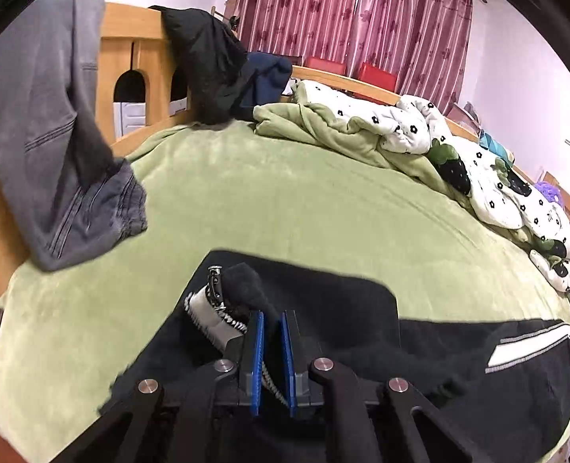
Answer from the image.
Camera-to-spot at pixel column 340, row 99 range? Around 82.6cm
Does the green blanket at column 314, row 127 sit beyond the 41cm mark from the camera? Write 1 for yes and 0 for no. 1
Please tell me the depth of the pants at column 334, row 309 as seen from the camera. Around 21.9cm
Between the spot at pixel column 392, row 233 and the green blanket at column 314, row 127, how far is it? Around 45.3cm
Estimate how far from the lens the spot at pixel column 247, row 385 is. Around 6.3cm
